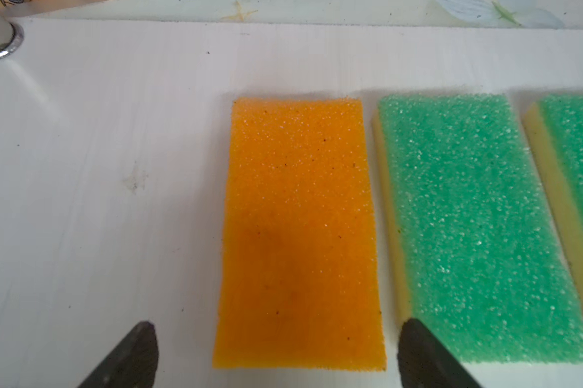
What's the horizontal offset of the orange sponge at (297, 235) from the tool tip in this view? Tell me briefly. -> Looks like 0.4 in to the right.
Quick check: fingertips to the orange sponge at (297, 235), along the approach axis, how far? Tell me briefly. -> Around 2.2 in forward.
